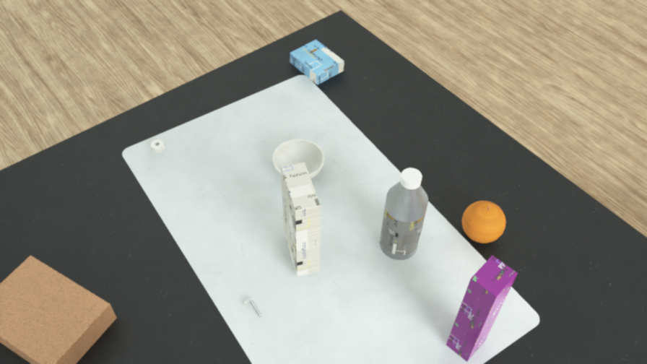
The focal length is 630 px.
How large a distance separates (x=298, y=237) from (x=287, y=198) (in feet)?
0.20

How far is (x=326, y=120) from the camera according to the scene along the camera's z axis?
4.067 ft

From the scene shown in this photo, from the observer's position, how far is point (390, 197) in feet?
3.13

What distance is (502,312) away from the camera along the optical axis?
3.213 ft

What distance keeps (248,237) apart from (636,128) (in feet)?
6.50

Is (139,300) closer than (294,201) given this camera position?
No

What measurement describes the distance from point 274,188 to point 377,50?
0.44 meters

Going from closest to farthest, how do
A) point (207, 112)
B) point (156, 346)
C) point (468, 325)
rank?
point (468, 325), point (156, 346), point (207, 112)

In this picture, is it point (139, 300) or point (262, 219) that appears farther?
point (262, 219)

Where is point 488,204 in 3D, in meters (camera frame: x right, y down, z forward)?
(0.269, 0.036, 1.035)

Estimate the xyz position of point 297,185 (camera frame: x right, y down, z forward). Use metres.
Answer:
(-0.038, 0.005, 0.910)

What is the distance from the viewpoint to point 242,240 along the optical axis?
41.59 inches

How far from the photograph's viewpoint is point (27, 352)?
878 millimetres

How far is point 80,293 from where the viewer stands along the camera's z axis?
0.94 metres

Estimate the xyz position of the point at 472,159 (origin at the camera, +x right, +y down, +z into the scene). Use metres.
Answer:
(0.278, -0.041, 1.181)

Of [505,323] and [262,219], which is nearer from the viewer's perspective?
[505,323]

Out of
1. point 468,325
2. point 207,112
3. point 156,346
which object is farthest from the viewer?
point 207,112

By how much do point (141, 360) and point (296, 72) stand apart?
2.196 ft

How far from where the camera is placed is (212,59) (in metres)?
2.70

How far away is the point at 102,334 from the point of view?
37.18 inches

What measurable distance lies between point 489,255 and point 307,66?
0.54 meters

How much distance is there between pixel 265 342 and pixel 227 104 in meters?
0.52

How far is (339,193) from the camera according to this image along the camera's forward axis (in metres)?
1.12
